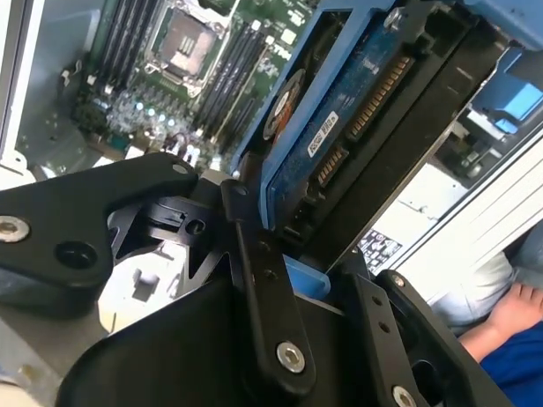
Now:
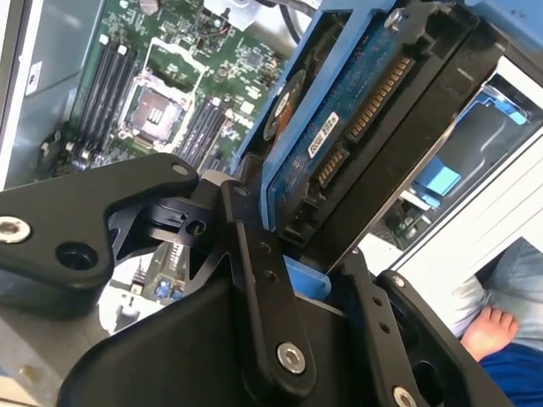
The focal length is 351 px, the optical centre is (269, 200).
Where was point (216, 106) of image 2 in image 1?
[254, 34]
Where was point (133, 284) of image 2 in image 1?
hidden
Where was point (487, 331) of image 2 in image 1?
[518, 308]
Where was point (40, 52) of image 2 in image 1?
out of view
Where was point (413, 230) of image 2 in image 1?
[478, 167]
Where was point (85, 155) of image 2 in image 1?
[107, 91]
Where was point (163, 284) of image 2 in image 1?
hidden
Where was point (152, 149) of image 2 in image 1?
[181, 85]
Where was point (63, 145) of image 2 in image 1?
[83, 80]
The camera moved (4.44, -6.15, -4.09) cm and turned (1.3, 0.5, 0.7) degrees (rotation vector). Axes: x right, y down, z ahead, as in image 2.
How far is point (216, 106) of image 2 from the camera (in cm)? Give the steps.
Match in image 1: (254, 34)
Lens distortion: small
Corrected for the turn = (254, 34) rotated by (-1.3, -0.5, -0.7) degrees = (249, 44)
Shift in y = 44 - 106 = -62 px
Pixels from centre = 44 - 200 = -156 px
Depth = (focal length * move down - pixels from centre * move ahead) / shift = (351 * (-6.15) - (-156) * (-4.09)) / (-62) = (-2158.65 - 638.04) / (-62) = -2796.69 / (-62) = 45.1 cm
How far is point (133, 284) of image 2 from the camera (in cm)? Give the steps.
Match in image 1: hidden, so can't triangulate
Depth ≈ 42.8 cm
